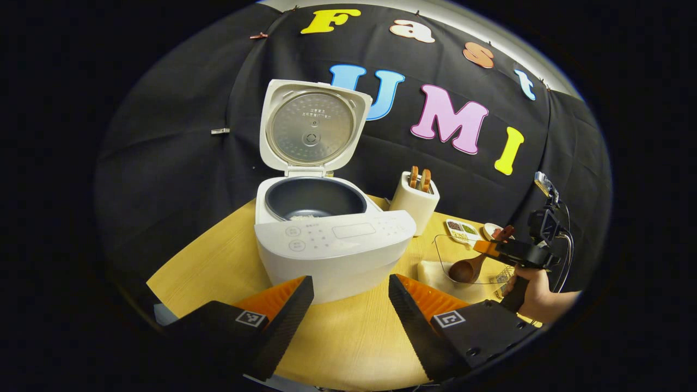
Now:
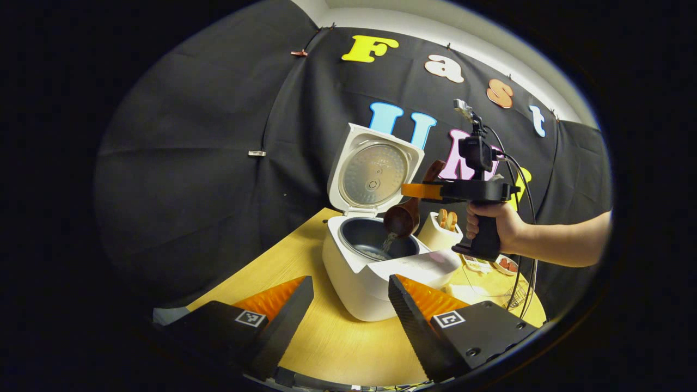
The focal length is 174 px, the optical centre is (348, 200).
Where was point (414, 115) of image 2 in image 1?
[378, 73]
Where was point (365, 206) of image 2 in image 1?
[309, 164]
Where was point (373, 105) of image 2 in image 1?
[333, 68]
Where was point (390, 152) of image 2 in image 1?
[325, 101]
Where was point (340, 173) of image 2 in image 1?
[266, 129]
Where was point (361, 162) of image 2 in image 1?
[289, 115]
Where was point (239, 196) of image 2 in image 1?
[208, 176]
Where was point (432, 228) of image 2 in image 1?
[401, 189]
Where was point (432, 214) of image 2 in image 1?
[404, 174]
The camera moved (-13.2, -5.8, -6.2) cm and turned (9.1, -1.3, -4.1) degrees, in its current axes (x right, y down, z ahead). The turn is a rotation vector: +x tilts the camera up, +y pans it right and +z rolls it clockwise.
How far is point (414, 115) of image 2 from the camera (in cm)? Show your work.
Same point in image 1: (378, 73)
Lens distortion: too large to triangulate
Estimated depth ≈ 71.4 cm
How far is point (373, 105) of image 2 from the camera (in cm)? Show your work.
Same point in image 1: (333, 68)
Lens distortion: too large to triangulate
Estimated depth ≈ 73.6 cm
